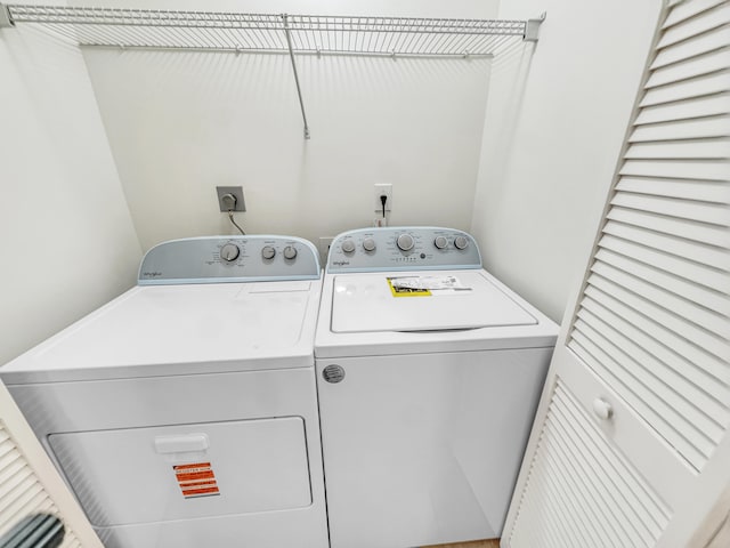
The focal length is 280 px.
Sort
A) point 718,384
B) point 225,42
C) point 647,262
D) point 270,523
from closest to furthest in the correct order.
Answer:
1. point 718,384
2. point 647,262
3. point 270,523
4. point 225,42

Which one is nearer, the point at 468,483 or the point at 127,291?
the point at 468,483

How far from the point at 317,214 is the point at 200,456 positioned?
108 centimetres

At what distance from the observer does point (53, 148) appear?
39.2 inches

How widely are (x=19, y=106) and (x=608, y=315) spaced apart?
181cm

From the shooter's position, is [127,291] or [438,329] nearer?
[438,329]

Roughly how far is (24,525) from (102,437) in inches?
7.6

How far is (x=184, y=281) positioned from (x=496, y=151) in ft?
4.94

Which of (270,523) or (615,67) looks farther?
(270,523)

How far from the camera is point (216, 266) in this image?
1220 millimetres

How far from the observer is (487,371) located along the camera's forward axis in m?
0.83

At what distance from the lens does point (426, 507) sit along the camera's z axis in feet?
3.46

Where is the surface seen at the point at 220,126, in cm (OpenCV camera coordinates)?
(-66, -67, 126)

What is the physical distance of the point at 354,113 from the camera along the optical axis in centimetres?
129

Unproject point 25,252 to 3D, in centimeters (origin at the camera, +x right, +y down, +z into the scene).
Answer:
(-109, -7, 89)

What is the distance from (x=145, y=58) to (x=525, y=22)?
1.49 m

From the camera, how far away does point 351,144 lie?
1336 mm

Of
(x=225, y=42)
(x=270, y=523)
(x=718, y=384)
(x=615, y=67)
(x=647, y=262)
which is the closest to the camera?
(x=718, y=384)

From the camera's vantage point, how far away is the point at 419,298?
3.33ft

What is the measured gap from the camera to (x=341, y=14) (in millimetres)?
1150

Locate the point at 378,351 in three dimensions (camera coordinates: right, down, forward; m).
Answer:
(0.04, 0.21, 0.77)

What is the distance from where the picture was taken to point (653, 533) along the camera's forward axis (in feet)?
1.77

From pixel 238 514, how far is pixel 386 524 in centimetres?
55
